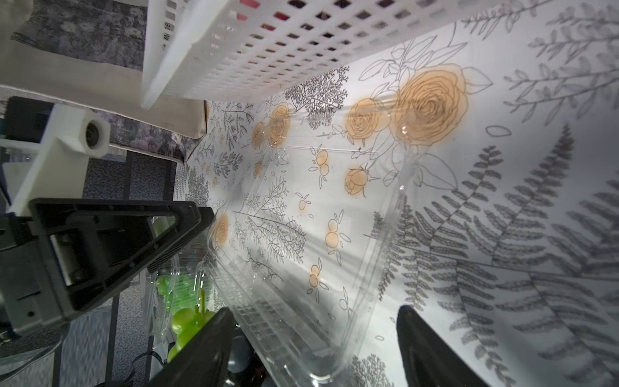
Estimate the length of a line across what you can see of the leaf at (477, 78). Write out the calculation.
Actual size ~ 1.1 cm
Edges: (476, 68), (480, 91)
Size in pixels = sqrt((480 - 476)**2 + (91 - 68)**2) = 23 px
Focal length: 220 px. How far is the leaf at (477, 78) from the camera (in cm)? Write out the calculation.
Distance from the camera = focal length * actual size / size in pixels = 220 * 1.1 / 23 = 10.5 cm
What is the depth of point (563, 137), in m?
0.081
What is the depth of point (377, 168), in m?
0.138
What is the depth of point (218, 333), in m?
0.080
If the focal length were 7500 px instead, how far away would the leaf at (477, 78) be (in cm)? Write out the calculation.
Distance from the camera = focal length * actual size / size in pixels = 7500 * 1.1 / 23 = 358.7 cm
